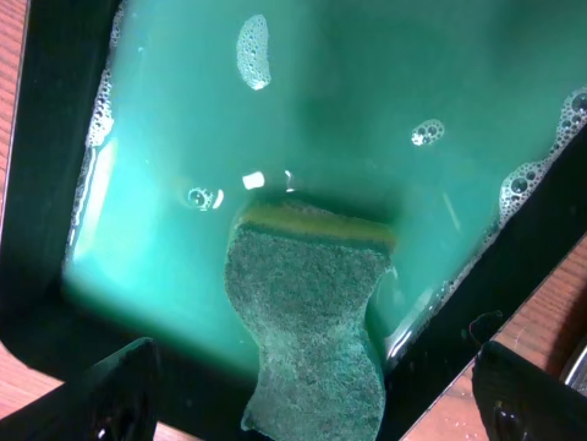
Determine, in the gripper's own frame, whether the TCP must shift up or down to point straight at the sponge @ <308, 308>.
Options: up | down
down
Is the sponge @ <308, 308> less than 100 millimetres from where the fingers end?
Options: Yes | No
Yes
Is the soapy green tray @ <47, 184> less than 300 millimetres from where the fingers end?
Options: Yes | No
Yes
